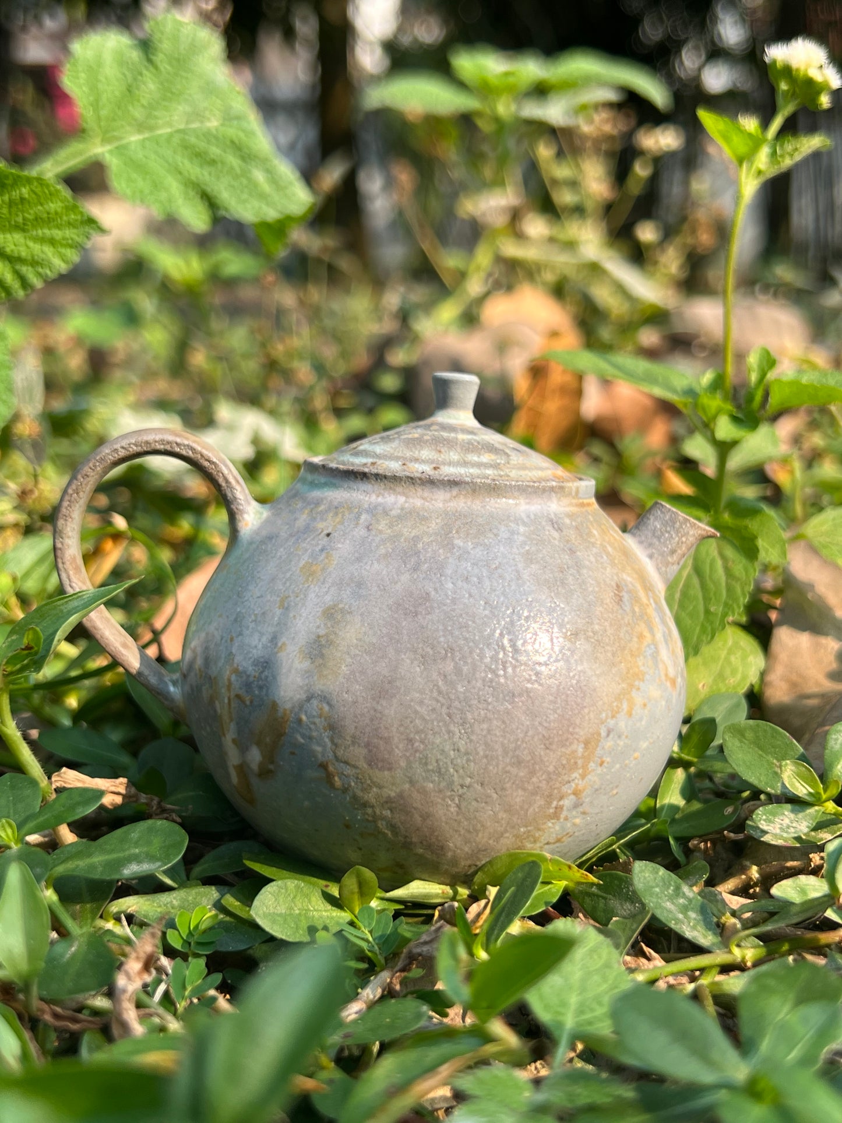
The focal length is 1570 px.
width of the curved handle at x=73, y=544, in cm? 3.8
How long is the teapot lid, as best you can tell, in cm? 5.9
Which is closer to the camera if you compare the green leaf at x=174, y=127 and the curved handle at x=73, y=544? curved handle
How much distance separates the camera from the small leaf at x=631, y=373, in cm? 39.3
